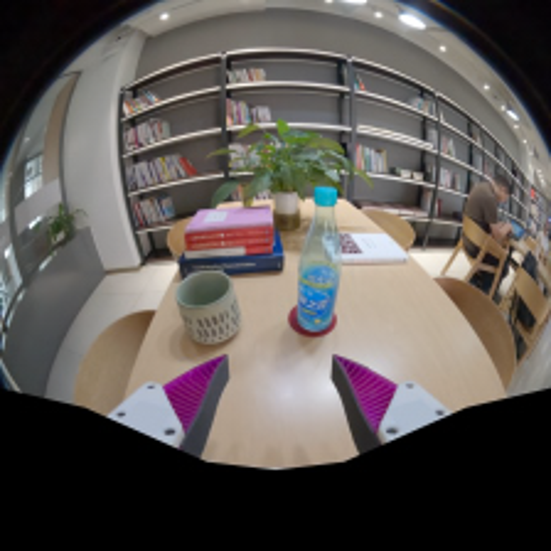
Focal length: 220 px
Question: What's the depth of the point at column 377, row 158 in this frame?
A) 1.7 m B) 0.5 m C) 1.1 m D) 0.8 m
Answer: A

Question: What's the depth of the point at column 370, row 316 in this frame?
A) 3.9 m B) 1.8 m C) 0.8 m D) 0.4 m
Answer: D

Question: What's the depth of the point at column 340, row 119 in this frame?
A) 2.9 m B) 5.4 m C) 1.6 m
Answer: C

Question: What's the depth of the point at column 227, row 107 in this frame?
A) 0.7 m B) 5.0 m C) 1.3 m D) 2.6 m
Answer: C

